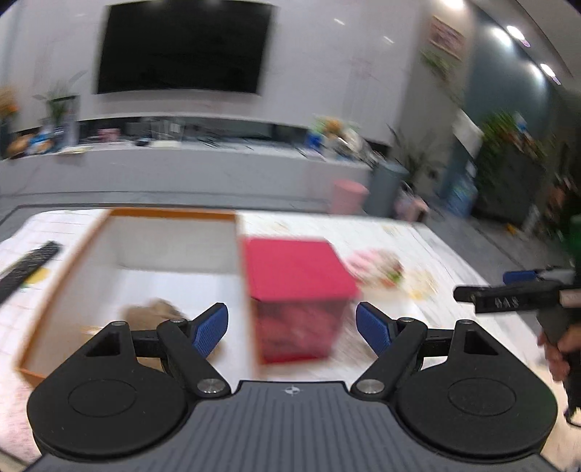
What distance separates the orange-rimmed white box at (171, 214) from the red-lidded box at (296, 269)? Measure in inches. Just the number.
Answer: 8
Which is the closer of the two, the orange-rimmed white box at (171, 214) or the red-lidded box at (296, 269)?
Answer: red-lidded box
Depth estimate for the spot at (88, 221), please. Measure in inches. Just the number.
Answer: 19
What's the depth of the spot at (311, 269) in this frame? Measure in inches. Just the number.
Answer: 11
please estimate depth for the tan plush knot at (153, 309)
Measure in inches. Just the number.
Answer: 10
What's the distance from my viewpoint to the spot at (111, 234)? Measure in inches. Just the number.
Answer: 14
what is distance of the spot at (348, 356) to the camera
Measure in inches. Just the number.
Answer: 13
